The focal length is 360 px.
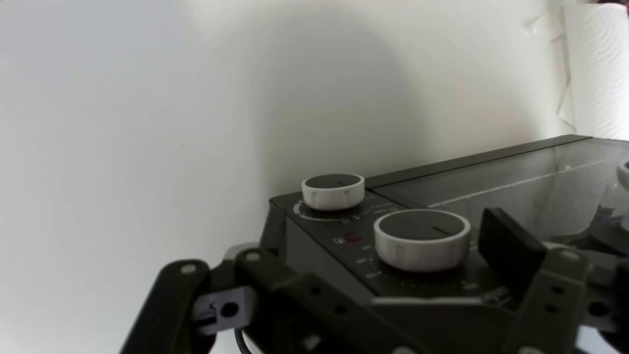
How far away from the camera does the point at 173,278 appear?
0.338 feet

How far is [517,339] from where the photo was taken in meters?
0.07

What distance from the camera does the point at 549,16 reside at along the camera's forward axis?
0.41 metres

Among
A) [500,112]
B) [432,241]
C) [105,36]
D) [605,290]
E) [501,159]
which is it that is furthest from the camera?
[500,112]

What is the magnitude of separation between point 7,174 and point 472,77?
39.9 centimetres

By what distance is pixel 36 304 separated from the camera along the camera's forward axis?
24.2 centimetres

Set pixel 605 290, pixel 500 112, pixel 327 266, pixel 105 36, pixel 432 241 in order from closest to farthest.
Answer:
1. pixel 605 290
2. pixel 432 241
3. pixel 327 266
4. pixel 105 36
5. pixel 500 112

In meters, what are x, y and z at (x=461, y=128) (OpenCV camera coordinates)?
(0.150, -0.053, 0.374)

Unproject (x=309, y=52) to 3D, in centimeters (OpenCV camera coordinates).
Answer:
(-0.5, -10.5, 30.0)

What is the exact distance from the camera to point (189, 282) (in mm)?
101

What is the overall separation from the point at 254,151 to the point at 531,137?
327 mm

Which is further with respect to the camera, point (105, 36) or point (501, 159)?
point (501, 159)

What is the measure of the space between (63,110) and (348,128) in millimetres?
212

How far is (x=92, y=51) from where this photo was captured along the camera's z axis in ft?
0.79

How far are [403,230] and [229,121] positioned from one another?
173 millimetres

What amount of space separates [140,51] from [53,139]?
8.2cm

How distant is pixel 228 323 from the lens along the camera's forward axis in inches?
4.52

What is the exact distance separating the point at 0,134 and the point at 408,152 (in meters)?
0.31

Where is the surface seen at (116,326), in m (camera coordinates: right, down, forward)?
(-0.145, 0.107, 0.262)

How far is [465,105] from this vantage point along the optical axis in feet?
1.22

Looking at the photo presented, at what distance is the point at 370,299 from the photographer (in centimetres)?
14.5

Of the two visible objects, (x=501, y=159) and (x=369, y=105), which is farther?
(x=501, y=159)

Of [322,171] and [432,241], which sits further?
[322,171]
